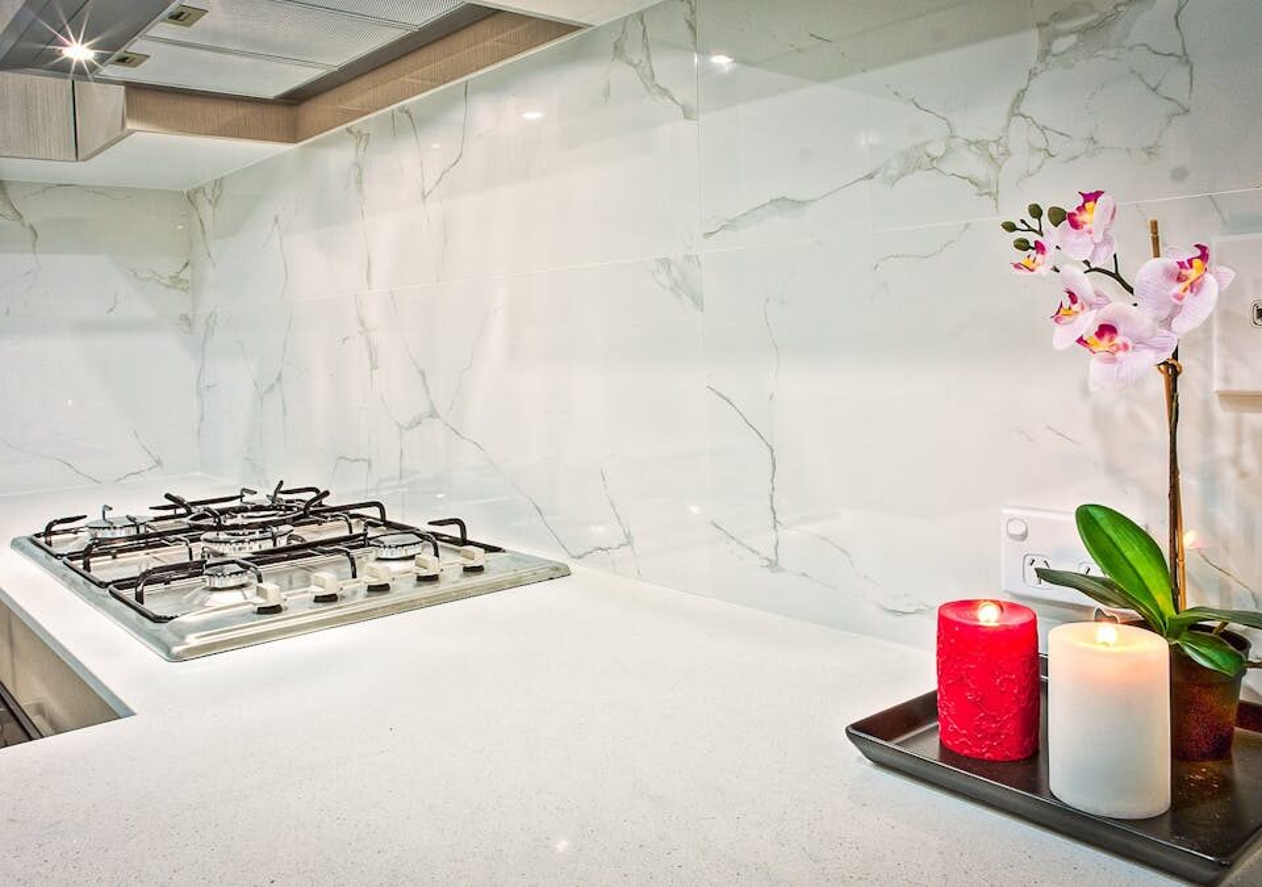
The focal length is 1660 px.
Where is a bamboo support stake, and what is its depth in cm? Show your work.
Pixel: (1175, 478)
Edge pixels: (1156, 222), (1183, 609)
Apparent size = √((1183 − 1156)² + (609 − 222)²) = 388 px
Actual size ≈ 27.2 cm
Distance from the camera = focal length × actual size / apparent size = 1660 × 27.2 / 388 = 116.4 cm
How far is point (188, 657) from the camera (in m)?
1.47
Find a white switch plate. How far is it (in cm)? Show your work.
Pixel: (1041, 551)
Edge pixels: (1004, 509), (1086, 606)
Apparent size = √((1086 − 1004)² + (606 − 509)²) = 127 px
Actual size ≈ 10.1 cm
Distance from the camera = focal length × actual size / apparent size = 1660 × 10.1 / 127 = 132.0 cm
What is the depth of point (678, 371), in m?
1.66
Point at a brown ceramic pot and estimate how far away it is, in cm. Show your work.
Pixel: (1203, 706)
Edge pixels: (1196, 760), (1210, 627)
Apparent size = √((1210 − 1196)² + (760 − 627)²) = 134 px
Actual size ≈ 9.0 cm
Distance from the camera = focal length × actual size / apparent size = 1660 × 9.0 / 134 = 111.5 cm
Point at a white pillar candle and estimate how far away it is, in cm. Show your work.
Pixel: (1108, 719)
Edge pixels: (1100, 622), (1119, 816)
Apparent size = √((1119 − 1100)² + (816 − 622)²) = 195 px
Actual size ≈ 12.5 cm
Distance from the camera = focal length × actual size / apparent size = 1660 × 12.5 / 195 = 106.4 cm
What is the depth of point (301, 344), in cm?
245.7
